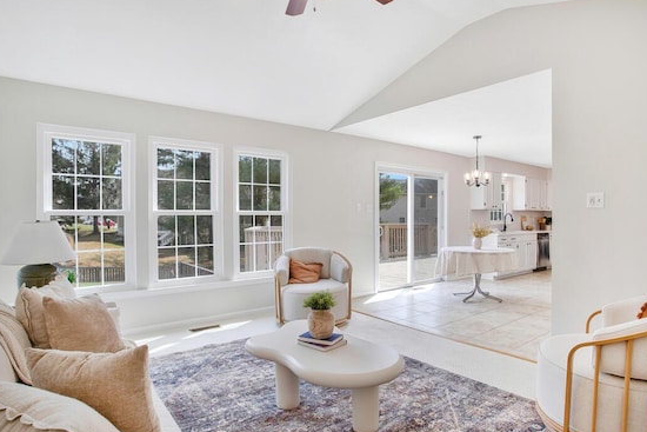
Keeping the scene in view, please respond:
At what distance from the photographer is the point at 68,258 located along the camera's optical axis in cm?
276

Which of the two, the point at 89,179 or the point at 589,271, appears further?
the point at 89,179

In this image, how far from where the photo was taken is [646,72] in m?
2.60

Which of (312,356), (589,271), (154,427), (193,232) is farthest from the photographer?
(193,232)

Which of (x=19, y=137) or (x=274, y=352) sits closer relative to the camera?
(x=274, y=352)

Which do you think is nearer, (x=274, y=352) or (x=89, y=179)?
(x=274, y=352)

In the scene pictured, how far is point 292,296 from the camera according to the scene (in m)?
4.10

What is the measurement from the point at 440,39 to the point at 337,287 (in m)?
2.81

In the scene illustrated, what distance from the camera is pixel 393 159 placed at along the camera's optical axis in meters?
6.30

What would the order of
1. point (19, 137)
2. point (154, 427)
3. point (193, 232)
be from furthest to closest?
1. point (193, 232)
2. point (19, 137)
3. point (154, 427)

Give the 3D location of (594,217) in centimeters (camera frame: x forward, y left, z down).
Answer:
(283, -208, 1)

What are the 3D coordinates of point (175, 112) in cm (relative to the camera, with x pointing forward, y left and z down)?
(437, 164, -115)

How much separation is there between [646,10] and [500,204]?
18.8ft

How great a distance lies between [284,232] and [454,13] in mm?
3161

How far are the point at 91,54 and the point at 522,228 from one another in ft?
28.7

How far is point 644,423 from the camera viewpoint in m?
1.76

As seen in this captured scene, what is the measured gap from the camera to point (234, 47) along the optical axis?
352cm

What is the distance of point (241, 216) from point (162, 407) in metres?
2.97

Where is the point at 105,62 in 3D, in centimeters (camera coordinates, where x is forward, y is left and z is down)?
(345, 189, -133)

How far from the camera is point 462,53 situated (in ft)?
12.3

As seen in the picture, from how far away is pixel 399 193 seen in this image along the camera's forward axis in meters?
6.61

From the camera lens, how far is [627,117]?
2685mm

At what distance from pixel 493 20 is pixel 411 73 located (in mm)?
988
